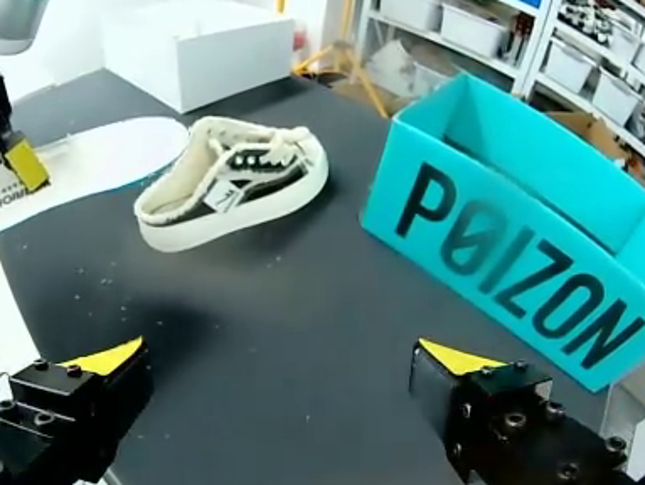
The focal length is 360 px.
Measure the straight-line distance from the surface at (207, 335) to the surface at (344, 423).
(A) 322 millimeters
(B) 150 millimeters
(B)
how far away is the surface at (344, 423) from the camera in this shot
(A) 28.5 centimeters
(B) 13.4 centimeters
(A)
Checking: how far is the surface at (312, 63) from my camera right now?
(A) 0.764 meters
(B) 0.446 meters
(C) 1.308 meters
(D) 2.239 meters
(D)
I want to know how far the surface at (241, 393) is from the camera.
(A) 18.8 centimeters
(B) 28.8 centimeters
(B)
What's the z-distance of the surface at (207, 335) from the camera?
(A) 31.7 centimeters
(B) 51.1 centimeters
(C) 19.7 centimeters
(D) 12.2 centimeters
(A)
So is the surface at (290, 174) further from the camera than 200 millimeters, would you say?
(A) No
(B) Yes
(B)
